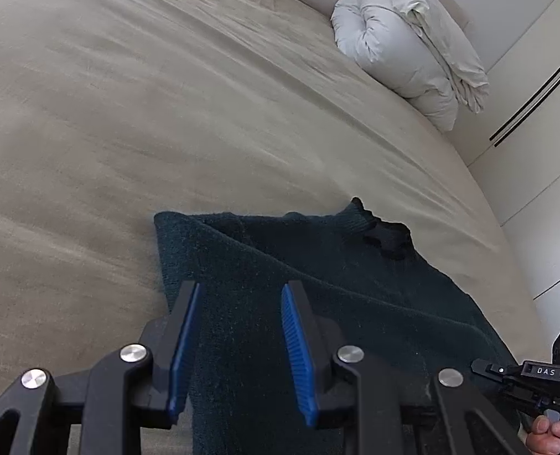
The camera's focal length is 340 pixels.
What is the distance between the point at (497, 314) and the point at (305, 67), measured point to point (centimeters)? No need to be exact.
=> About 62 cm.
Given the point at (305, 67) and the point at (318, 253), return the one farther from the camera.
=> The point at (305, 67).
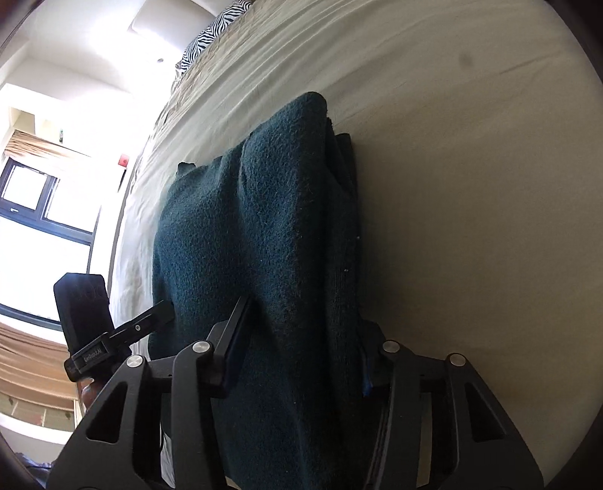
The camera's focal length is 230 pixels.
What is the distance between the point at (287, 57) and the point at (396, 200), measured point to point (centimeters)? No need to be exact.
=> About 31 cm.
Given the point at (429, 195) and the point at (287, 57), return the one farther from the camera.
=> The point at (287, 57).
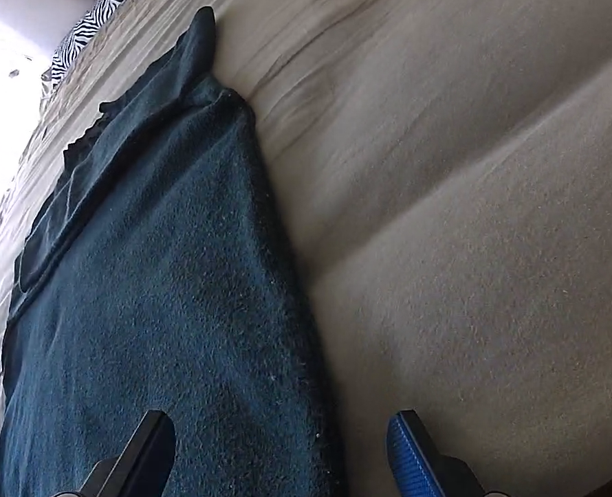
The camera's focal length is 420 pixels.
What is the distance between the point at (357, 408) and the point at (565, 81), measured point to point (centimeters)? No need to be exact.
=> About 16 cm.
Given the point at (357, 408) and the point at (187, 432), return the one farther from the camera.
=> The point at (187, 432).
